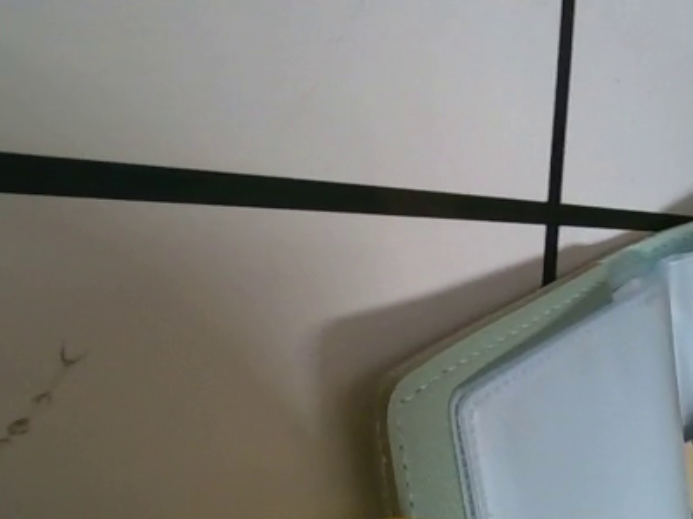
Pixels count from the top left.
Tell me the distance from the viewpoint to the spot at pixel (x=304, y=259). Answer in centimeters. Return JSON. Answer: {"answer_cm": 9.1}
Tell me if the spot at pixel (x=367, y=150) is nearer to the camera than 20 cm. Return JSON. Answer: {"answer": true}
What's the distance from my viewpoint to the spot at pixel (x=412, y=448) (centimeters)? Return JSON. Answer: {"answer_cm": 9.4}
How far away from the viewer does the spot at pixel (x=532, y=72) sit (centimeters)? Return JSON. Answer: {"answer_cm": 11.4}
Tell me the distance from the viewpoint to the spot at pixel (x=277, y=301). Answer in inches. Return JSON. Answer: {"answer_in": 3.5}
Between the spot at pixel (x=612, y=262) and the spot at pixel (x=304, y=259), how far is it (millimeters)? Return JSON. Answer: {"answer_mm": 64}
